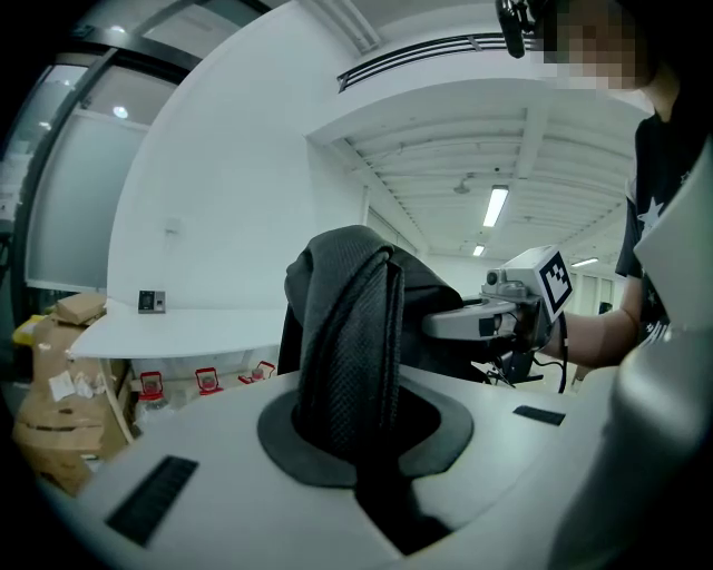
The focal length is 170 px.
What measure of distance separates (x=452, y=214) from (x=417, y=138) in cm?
204.8

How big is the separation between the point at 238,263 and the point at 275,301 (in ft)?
1.477

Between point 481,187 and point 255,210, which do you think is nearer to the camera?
point 255,210

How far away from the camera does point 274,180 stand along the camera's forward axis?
3.850ft

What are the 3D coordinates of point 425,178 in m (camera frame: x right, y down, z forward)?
(0.964, -1.522, 2.100)

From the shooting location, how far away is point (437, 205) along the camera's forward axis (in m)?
2.808

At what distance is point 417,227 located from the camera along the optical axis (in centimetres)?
423.1

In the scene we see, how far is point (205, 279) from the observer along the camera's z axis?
878mm

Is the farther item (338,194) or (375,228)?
(375,228)

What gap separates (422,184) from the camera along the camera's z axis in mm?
2264

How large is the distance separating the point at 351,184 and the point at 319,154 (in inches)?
24.65

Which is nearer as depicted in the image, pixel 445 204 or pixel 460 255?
pixel 445 204

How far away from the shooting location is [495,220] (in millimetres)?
2158

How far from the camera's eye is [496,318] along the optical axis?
14.0 centimetres

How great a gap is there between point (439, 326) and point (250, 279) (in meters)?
1.346

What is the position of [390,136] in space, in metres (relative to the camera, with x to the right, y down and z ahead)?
(0.351, -1.603, 1.459)

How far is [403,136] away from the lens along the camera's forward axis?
56.11 inches

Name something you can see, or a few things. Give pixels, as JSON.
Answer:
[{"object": "bag", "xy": [368, 301]}]
